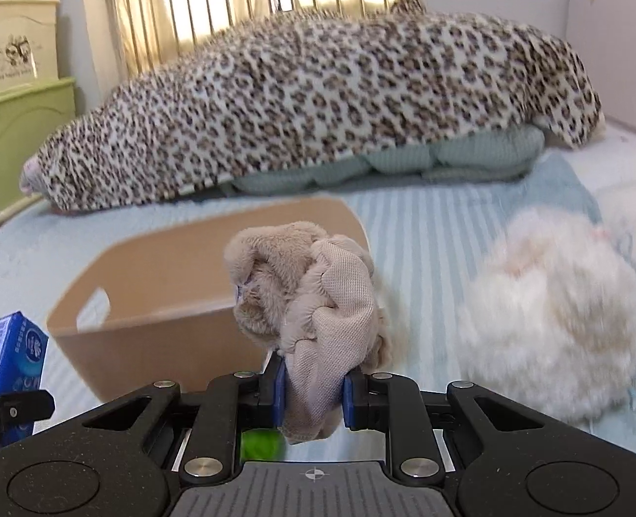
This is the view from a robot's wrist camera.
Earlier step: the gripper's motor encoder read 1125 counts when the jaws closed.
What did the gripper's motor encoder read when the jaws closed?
1125 counts
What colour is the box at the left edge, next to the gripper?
Mostly blue
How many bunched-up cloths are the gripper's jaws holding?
The gripper is holding one cloth.
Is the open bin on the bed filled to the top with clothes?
No, it isn't.
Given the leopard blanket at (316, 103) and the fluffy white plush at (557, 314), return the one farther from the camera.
the leopard blanket
